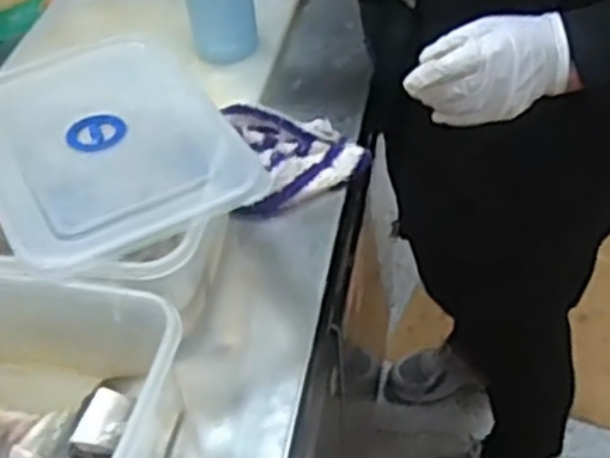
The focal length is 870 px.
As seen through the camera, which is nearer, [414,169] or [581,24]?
[581,24]

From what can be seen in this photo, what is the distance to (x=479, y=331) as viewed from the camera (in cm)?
115.8

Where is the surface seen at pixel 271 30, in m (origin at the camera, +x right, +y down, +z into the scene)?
(-0.041, -0.244, 1.078)

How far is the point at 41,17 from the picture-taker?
112.9 centimetres

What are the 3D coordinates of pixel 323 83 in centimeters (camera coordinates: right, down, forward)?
(2.1, -16.6, 100.6)

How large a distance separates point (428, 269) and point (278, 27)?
355 millimetres

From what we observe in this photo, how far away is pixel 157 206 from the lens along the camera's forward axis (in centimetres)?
71.3

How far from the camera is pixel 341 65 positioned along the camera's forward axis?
1.025 meters

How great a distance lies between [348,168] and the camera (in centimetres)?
88.4

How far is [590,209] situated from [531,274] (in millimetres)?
104

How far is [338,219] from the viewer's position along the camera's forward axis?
840 mm

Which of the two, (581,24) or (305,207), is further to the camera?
(305,207)

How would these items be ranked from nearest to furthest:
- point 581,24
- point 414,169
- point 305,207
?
1. point 581,24
2. point 305,207
3. point 414,169

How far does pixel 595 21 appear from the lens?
0.753 m

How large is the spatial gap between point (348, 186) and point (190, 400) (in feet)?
0.907

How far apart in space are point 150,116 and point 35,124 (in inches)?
4.02

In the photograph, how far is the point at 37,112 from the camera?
79.8 cm

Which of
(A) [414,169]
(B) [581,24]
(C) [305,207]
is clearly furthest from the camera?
(A) [414,169]

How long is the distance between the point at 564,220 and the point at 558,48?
11.70 inches

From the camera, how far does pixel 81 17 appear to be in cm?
111.6

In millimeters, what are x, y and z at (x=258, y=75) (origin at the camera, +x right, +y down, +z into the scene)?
(-53, -177, 1011)

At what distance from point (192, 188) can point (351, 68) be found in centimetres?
36.5
